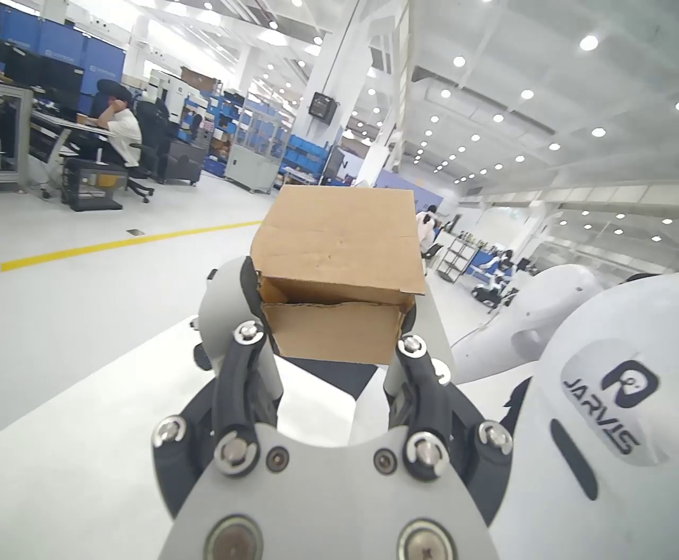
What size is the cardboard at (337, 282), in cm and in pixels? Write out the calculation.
True size ≈ 10.3 cm
Opposite edges: (334, 360), (341, 188)
Apparent size = √((341 - 334)² + (360 - 188)²) = 172 px
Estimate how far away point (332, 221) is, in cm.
13.3
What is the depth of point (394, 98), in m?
7.096
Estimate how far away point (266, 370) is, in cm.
9.1
